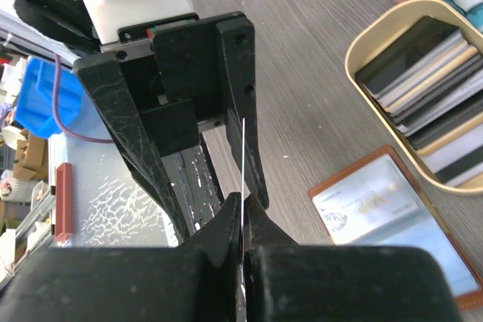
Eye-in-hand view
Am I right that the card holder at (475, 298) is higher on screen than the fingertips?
No.

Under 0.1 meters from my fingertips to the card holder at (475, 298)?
No.

